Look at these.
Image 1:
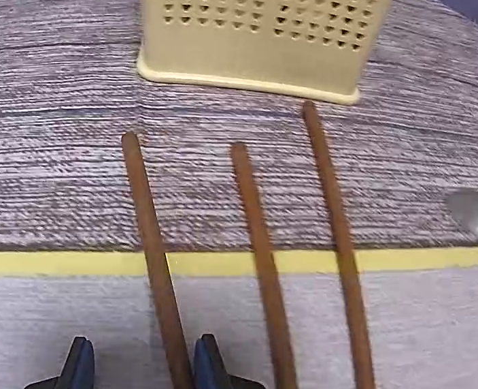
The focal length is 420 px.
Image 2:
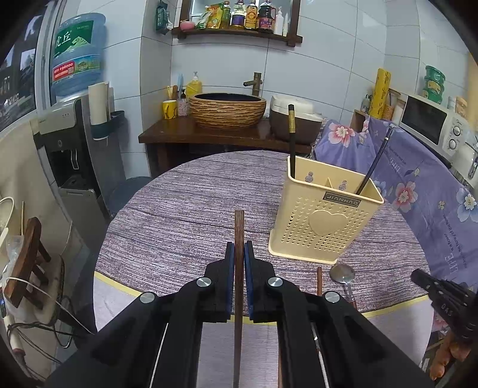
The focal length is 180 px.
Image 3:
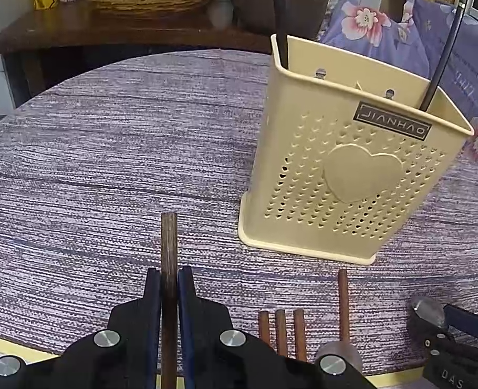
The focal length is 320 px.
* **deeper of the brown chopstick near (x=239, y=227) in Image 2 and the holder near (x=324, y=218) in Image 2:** the holder
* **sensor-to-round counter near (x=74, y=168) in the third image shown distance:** 29.3 cm
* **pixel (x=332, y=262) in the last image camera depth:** 27.5 cm
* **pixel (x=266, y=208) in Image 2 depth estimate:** 39.6 cm
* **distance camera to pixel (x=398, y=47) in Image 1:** 33.1 cm
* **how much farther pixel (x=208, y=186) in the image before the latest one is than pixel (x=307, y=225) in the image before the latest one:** 19.3 cm
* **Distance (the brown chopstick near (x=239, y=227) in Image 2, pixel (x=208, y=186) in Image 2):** 32.0 cm
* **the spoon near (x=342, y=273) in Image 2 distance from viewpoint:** 27.6 cm
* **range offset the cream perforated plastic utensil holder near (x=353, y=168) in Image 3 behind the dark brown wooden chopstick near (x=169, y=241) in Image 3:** 7.0 cm
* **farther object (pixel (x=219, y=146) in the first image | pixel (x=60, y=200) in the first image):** pixel (x=219, y=146) in the first image
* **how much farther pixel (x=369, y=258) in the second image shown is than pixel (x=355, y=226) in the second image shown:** 7.2 cm
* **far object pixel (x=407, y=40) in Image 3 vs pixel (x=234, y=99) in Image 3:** pixel (x=407, y=40) in Image 3
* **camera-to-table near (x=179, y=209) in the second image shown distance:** 37.1 cm
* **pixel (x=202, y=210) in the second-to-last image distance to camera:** 37.4 cm
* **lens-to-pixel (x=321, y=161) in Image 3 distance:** 20.0 cm
